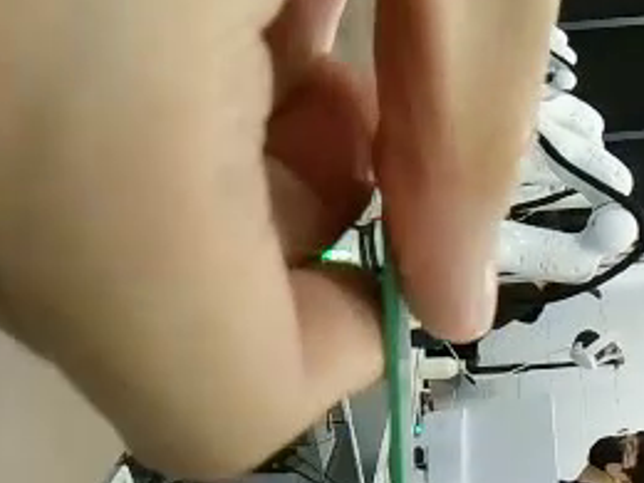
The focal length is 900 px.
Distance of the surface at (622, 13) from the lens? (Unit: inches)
Approximately 230.9 in.
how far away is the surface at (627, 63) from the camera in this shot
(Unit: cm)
I'd estimate 597.1 cm.
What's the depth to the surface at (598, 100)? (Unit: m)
Estimated at 6.112 m.
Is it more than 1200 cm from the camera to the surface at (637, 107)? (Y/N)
N.
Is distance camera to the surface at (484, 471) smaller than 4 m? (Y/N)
Y.
